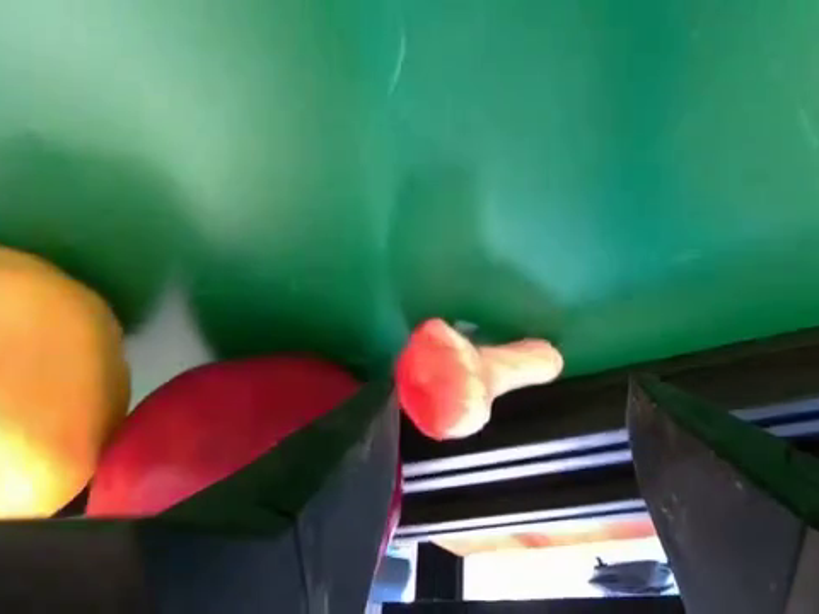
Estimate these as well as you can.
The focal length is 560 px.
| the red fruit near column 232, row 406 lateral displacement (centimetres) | 5.7 left |
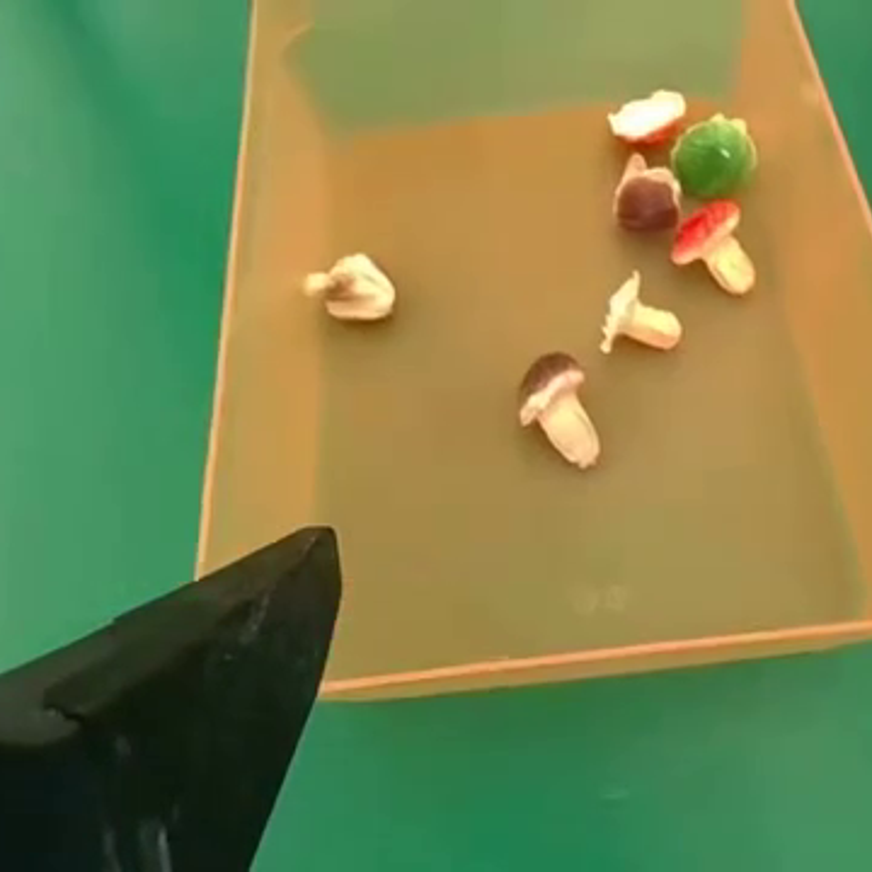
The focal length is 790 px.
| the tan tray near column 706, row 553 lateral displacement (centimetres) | 4.0 right |
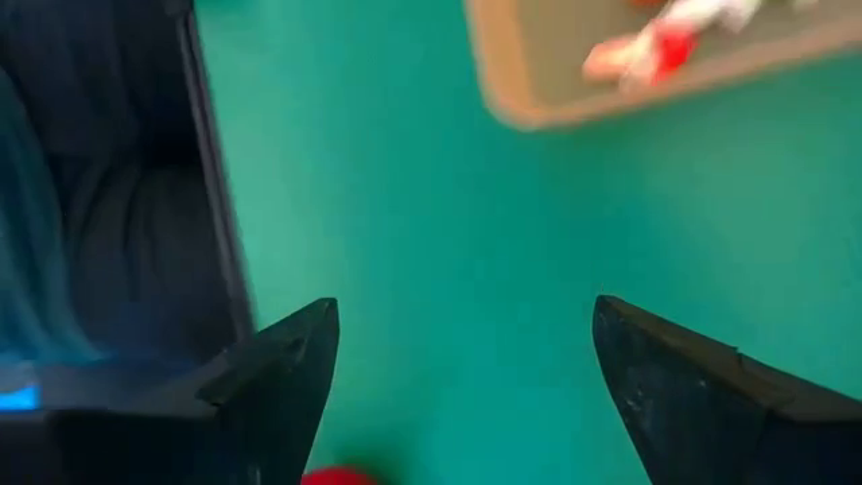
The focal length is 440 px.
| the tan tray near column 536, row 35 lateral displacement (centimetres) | 4.3 right |
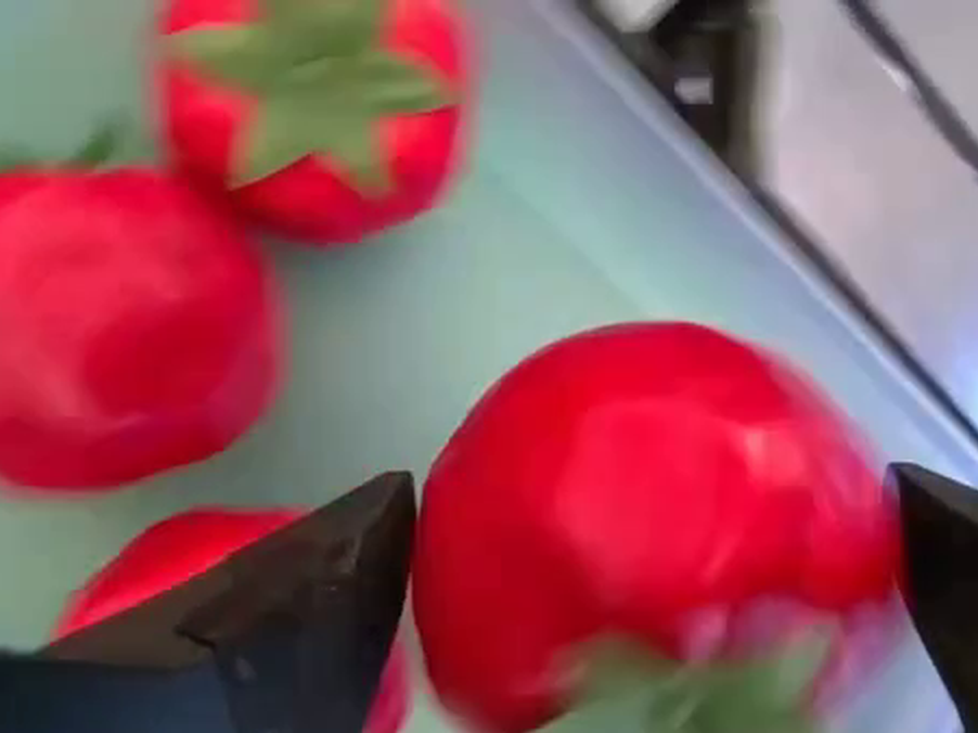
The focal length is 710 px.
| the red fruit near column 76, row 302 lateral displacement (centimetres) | 9.1 left |
